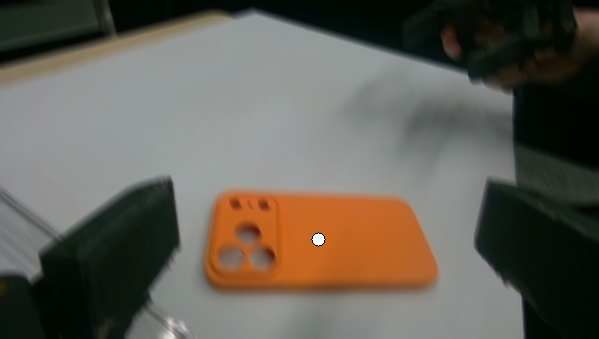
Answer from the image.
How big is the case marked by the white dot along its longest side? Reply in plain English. My estimate is 15.3cm.
